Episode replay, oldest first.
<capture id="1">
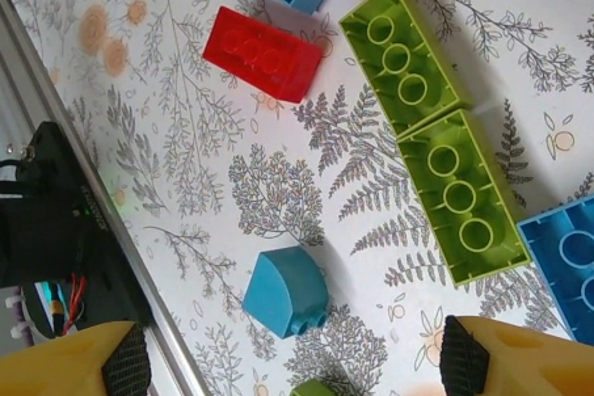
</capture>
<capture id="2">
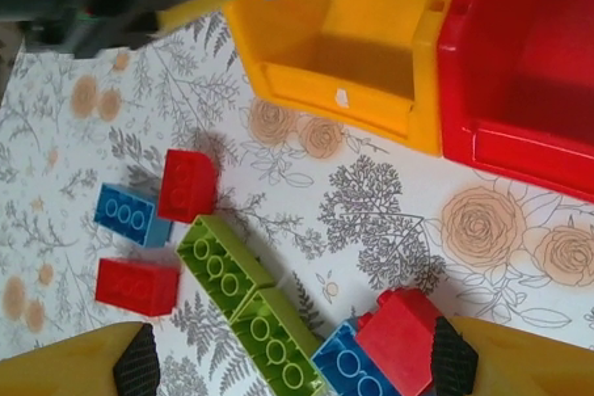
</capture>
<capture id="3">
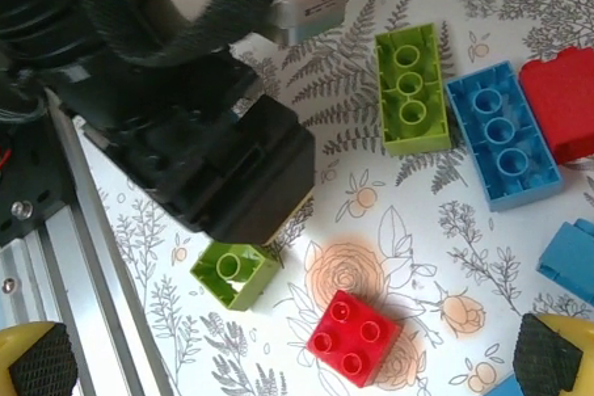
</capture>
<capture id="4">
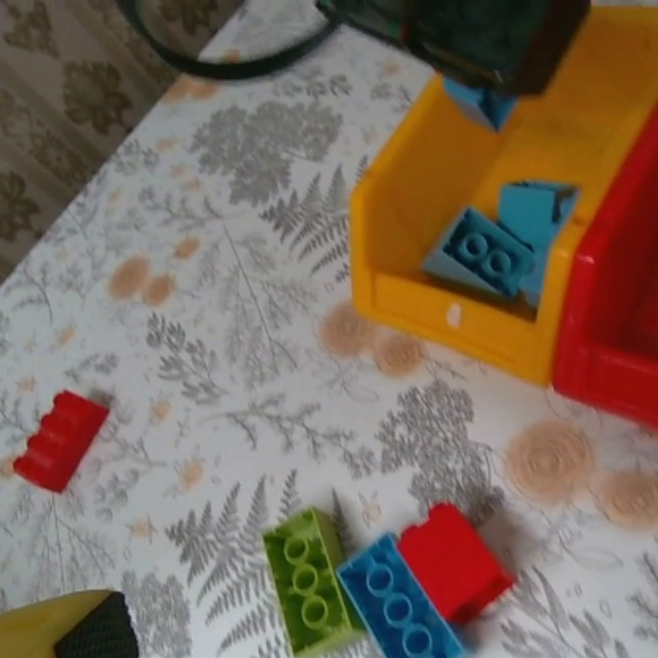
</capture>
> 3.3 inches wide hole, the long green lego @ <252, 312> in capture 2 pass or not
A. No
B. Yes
B
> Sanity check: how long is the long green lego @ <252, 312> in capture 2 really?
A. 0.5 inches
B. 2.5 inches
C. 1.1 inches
B
